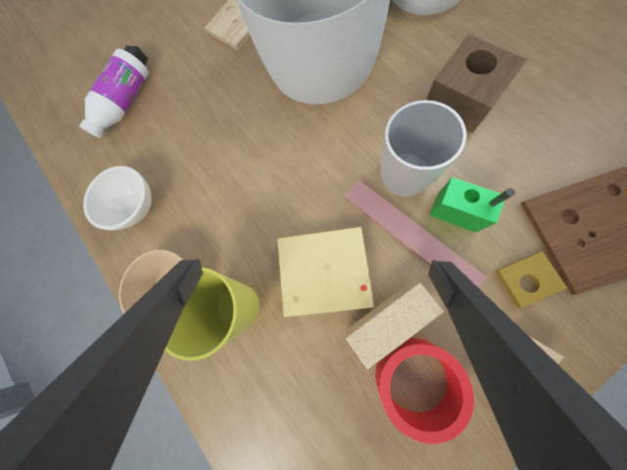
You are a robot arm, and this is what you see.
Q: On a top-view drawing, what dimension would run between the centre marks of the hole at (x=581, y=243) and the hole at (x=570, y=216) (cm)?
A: 4 cm
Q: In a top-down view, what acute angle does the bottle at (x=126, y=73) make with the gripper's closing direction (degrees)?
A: 67°
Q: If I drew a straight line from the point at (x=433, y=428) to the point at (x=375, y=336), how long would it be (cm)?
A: 12 cm
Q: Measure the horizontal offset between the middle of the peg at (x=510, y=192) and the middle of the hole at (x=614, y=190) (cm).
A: 17 cm
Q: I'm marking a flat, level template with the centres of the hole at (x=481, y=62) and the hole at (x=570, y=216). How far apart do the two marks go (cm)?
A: 23 cm
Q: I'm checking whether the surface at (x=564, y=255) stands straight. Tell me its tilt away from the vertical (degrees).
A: 90°
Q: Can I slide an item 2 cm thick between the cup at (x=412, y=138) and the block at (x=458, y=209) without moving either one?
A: no
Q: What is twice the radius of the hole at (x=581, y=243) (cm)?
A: 1 cm
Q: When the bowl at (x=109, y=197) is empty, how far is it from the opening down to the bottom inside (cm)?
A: 4 cm
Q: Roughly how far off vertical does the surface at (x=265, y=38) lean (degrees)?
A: 1°
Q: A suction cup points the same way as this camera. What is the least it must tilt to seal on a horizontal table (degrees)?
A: 14°
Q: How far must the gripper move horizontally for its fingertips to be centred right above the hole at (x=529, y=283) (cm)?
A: 24 cm
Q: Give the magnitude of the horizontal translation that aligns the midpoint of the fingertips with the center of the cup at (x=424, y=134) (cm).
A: 19 cm
